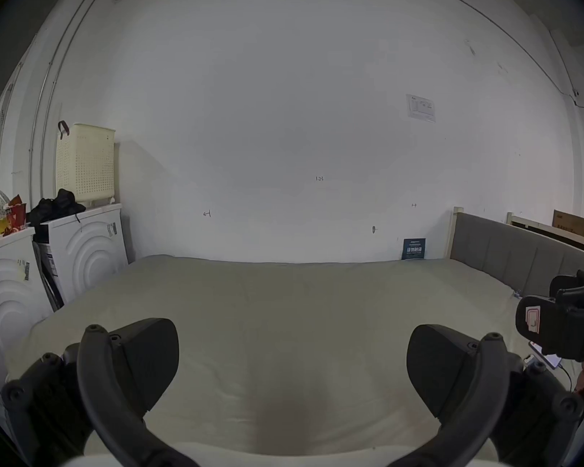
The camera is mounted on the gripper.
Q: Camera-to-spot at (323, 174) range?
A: 1.067 metres.
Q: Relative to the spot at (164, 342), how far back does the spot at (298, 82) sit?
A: 0.868 metres.
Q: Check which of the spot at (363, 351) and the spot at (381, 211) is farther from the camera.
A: The spot at (381, 211).
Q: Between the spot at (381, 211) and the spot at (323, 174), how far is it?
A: 0.404 metres.
